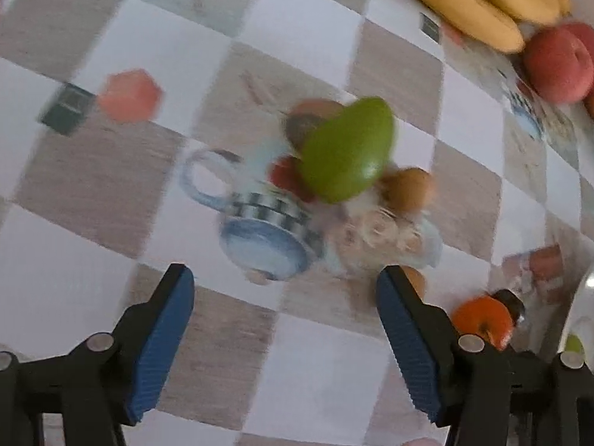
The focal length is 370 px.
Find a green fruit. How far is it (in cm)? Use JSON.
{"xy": [346, 153], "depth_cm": 15.4}
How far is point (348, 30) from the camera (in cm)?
21.1
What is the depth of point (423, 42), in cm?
23.0
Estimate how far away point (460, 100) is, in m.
0.227
